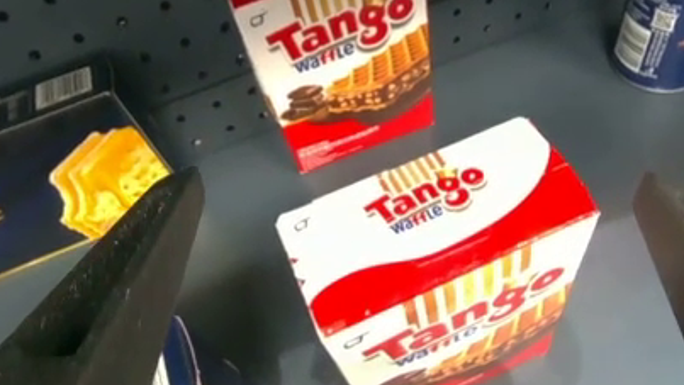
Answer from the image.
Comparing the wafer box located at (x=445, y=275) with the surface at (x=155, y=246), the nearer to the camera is the surface at (x=155, y=246).
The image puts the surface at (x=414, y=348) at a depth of 20.0 cm.
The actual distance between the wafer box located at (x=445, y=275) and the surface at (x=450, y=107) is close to 23.9 cm.
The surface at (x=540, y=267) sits 19.0 cm from the camera.
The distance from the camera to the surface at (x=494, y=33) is 41.0 cm.
